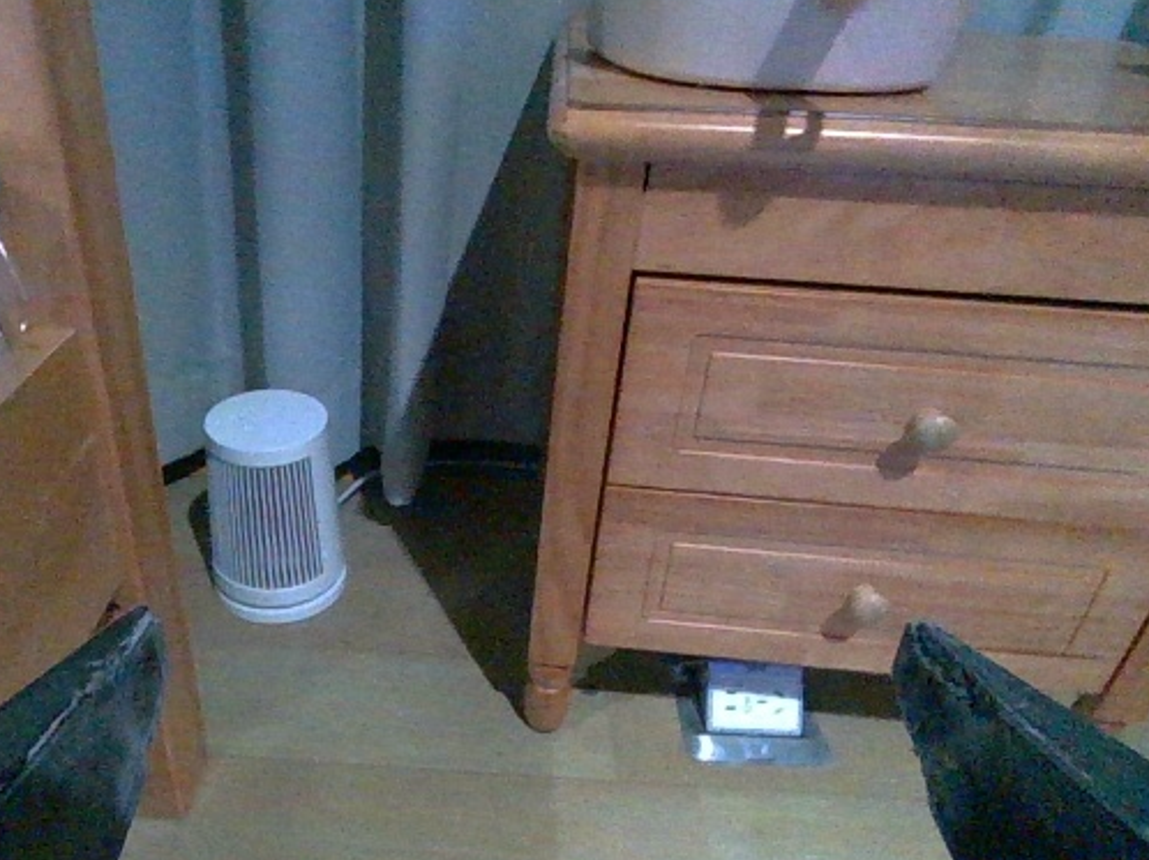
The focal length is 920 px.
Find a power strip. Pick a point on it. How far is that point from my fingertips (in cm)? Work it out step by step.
Where the fingertips would meet: pixel (527, 649), depth ≈ 10.2 cm
Power strip: pixel (753, 697), depth ≈ 77.0 cm
Ahead = object depth − fingertip depth = 77.0 − 10.2 = 66.8 cm
Right of the fingertips ≈ 24.8 cm
Down from the fingertips ≈ 18.2 cm
Total distance = √(ahead² + right² + down²) = √(66.8² + 24.8² + 18.2²) = 73.5 cm
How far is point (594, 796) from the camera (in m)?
0.72
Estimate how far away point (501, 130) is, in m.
0.82
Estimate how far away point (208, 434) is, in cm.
81.4
